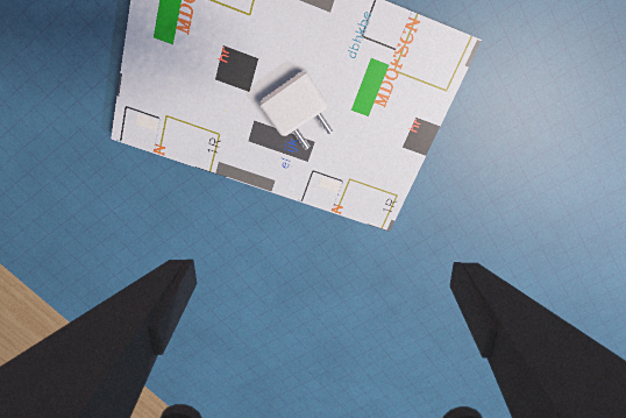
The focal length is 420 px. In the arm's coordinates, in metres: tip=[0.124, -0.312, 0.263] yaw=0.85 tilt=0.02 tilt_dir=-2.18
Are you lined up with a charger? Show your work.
Charger: pixel (296, 106)
Where the gripper would land: (330, 115)
Error right in the image ≈ -0.022 m
Error up in the image ≈ 0.009 m
Image right, in the arm's axes = (cos(yaw), sin(yaw)) = (cos(0.85), sin(0.85)) = (0.660, 0.751)
Image up, in the arm's axes = (-sin(yaw), cos(yaw)) = (-0.751, 0.660)
Move = error right × image right + error up × image up = -0.022 × (0.660, 0.751) + 0.009 × (-0.751, 0.660) = (-0.021, -0.011) m
Goal = tip + move = (0.124, -0.312) + (-0.021, -0.011) = (0.103, -0.323) m
Length of the move = √((-0.021)² + (-0.011)²) = 0.024 m
Lined up (within 0.02 m)? 0.024 ≥ 0.02, so no
